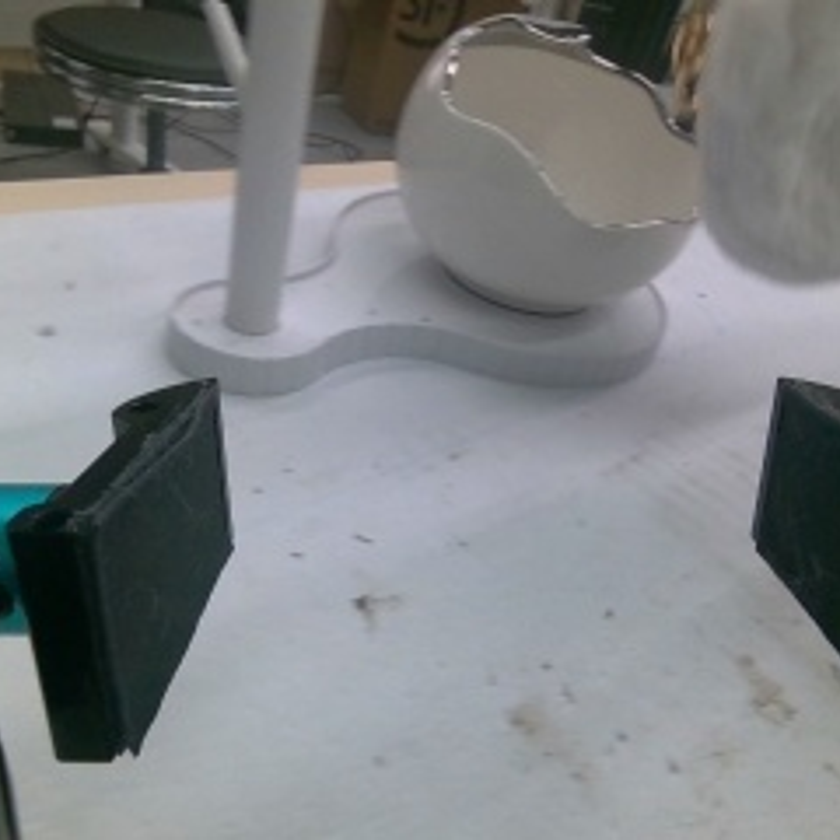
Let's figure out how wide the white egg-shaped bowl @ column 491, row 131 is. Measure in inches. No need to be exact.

To fit around the white egg-shaped bowl @ column 491, row 131, the fingers should spread 5 inches.

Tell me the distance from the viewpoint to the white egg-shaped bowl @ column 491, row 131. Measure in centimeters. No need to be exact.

Along the camera's viewing axis, the white egg-shaped bowl @ column 491, row 131 is 27 centimeters out.

